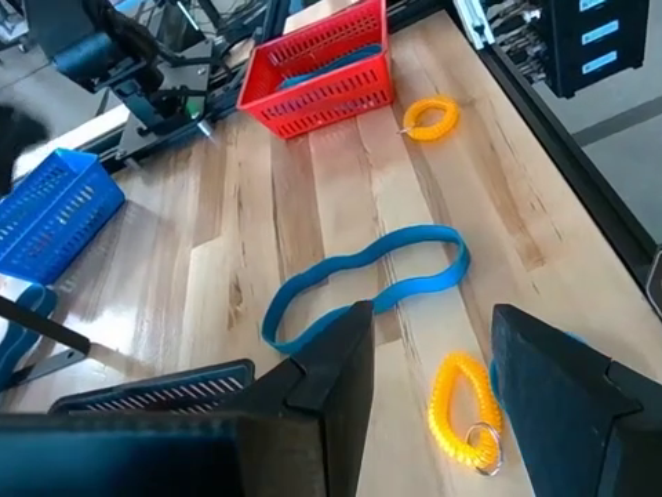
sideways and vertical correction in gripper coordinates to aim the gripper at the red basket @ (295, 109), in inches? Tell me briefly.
You'd move 4.1 in to the left and 1.5 in up.

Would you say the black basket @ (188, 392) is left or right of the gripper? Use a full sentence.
The lateral correction needed for the black basket @ (188, 392) is to the left.

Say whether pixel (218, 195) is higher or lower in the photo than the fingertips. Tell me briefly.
Pixel (218, 195) is higher in the photo.

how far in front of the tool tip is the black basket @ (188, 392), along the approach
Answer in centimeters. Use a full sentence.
The approach depth from the fingertips to the black basket @ (188, 392) is about 12.6 cm.

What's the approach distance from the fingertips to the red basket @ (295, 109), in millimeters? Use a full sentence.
Moving straight along its axis, the tool tip reaches the level of the red basket @ (295, 109) after 351 mm.

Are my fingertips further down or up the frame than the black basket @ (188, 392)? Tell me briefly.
The fingertips are further up in the frame.

